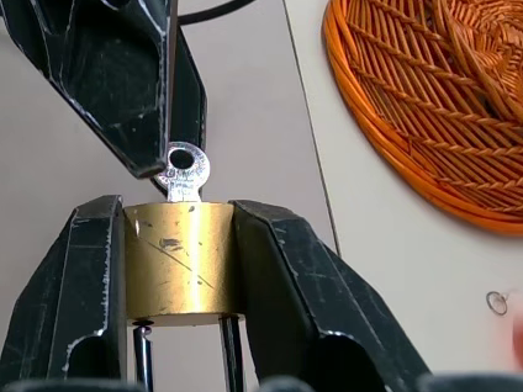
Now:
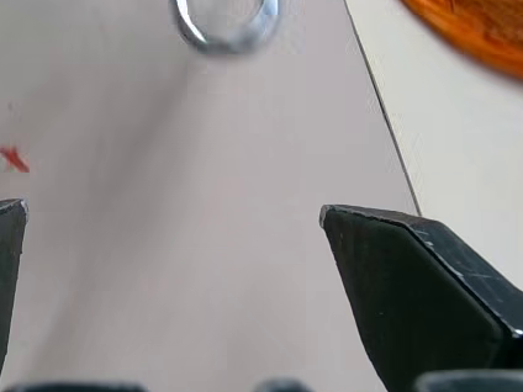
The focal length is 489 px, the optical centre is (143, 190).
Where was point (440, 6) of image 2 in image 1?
[398, 147]
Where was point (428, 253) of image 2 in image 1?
on the gripper
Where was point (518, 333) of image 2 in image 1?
on the gripper
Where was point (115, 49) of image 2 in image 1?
[88, 168]
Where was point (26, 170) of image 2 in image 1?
out of view
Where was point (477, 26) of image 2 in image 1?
[431, 171]
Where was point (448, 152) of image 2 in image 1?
[393, 290]
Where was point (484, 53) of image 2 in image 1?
[434, 195]
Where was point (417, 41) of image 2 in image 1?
[375, 176]
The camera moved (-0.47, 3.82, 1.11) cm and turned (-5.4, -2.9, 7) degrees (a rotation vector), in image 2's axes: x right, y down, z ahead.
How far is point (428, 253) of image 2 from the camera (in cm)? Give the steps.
In image 1: it moves with the camera, so can't triangulate
Estimated depth ≈ 6.9 cm
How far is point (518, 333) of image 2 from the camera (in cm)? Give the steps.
In image 1: it moves with the camera, so can't triangulate
Estimated depth ≈ 5.7 cm
